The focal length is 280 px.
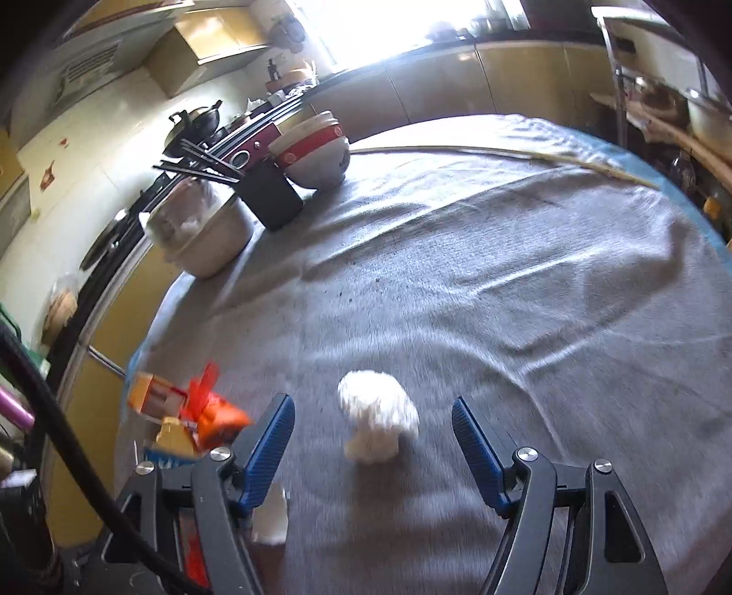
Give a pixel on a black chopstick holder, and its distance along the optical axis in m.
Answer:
[270,197], 0.366 m

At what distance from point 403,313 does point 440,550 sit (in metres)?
0.158

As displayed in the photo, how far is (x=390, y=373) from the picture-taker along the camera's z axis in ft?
0.594

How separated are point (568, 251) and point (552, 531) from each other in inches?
7.39

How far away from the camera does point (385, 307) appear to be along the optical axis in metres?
0.215

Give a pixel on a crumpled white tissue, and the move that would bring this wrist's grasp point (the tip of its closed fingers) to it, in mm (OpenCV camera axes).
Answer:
(378,419), offset (3, 9, -1)

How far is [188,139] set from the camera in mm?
756

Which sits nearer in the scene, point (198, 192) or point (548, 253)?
point (548, 253)

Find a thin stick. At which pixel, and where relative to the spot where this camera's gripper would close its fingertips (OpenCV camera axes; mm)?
[503,152], offset (168, -253, 151)

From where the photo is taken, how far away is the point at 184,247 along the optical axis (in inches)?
13.40

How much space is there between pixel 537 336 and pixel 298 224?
13.16 inches

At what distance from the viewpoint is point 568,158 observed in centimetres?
22.5

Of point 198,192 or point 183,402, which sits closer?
point 183,402

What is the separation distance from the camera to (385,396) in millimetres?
134

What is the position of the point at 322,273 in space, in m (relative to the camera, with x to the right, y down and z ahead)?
(-0.047, -0.049, 0.274)

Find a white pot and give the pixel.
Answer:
[206, 238]

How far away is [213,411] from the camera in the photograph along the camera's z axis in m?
0.171

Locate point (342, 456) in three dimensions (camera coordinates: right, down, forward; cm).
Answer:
(-1.7, 8.2, 16.0)

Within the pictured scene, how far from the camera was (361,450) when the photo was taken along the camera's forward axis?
0.138 meters

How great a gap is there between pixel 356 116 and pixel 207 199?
3.733ft
